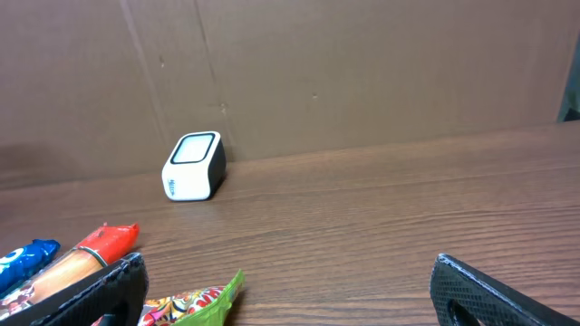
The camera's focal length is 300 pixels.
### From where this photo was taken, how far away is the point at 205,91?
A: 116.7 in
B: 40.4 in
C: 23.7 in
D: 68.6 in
C

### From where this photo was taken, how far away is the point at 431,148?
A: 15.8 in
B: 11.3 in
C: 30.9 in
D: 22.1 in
D

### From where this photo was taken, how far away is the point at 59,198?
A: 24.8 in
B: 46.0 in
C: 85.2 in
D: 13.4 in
A

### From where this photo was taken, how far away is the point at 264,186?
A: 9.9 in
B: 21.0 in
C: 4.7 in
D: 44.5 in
B

